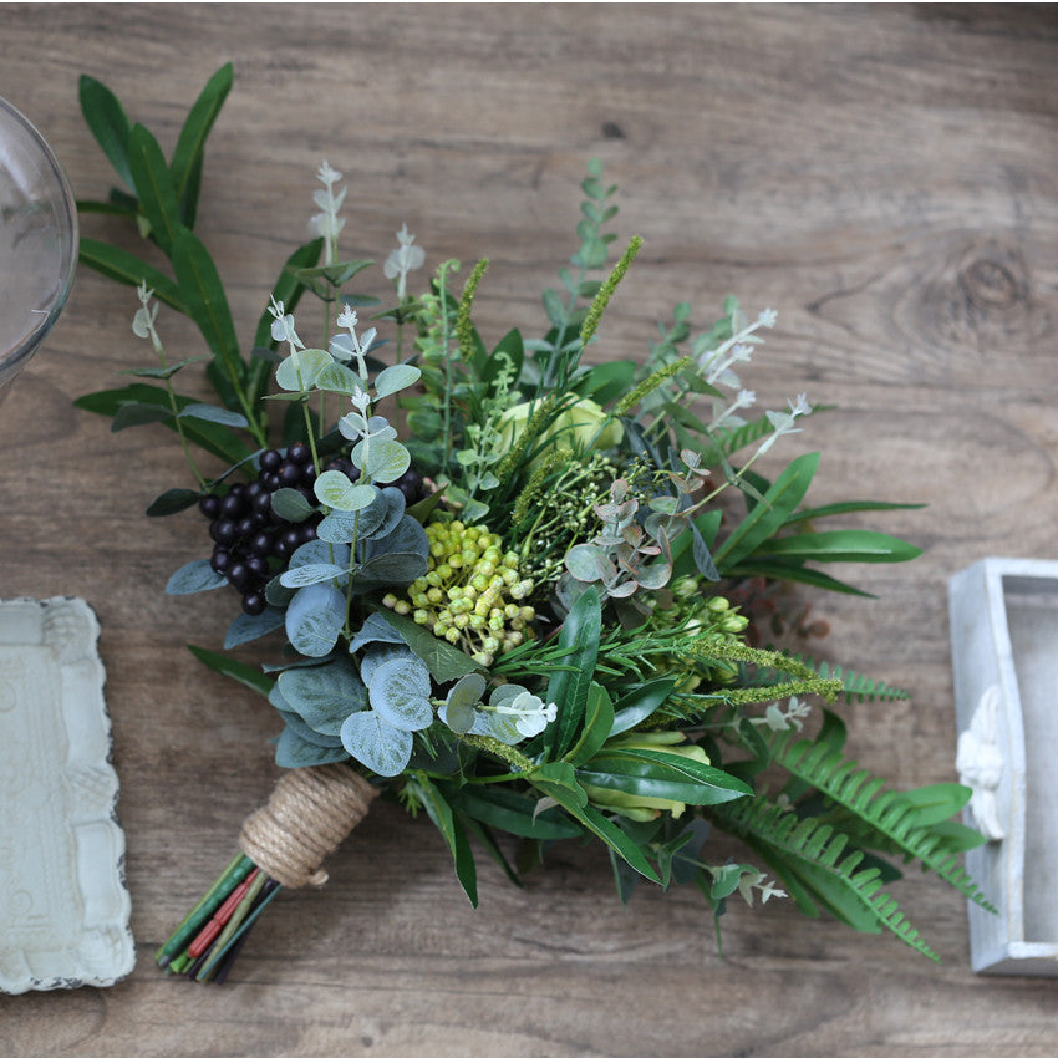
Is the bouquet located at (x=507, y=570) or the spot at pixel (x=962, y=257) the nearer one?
In the depth comparison of the bouquet located at (x=507, y=570) and the spot at pixel (x=962, y=257), the closer one is the bouquet located at (x=507, y=570).
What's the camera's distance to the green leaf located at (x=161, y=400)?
Measured from the camera, the green leaf located at (x=161, y=400) is 61.1 cm away.
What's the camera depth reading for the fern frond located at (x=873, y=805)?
The range from the camera to the fern frond located at (x=873, y=805) is 60.6 cm.
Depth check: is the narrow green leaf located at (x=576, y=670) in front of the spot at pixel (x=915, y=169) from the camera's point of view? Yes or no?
Yes.
